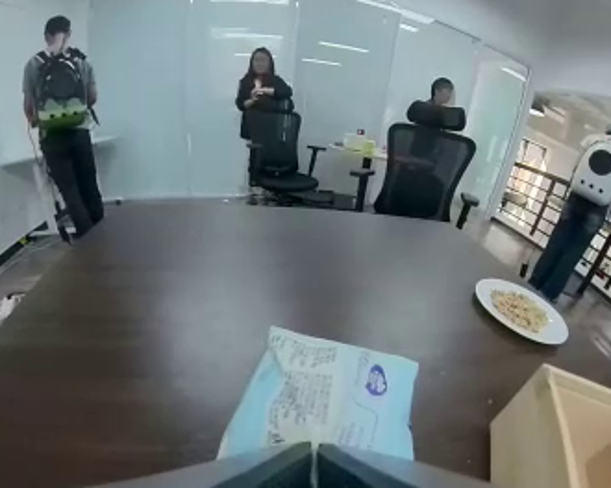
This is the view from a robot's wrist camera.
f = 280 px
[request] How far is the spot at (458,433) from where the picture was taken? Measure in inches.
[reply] Approx. 6.7in
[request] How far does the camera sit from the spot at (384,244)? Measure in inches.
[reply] Approx. 20.1in
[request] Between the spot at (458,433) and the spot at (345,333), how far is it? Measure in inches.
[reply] Approx. 5.7in
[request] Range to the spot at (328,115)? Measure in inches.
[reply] Approx. 124.6in
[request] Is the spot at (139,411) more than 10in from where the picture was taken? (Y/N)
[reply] N
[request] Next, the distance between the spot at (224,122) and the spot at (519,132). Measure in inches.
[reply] Approx. 152.0in
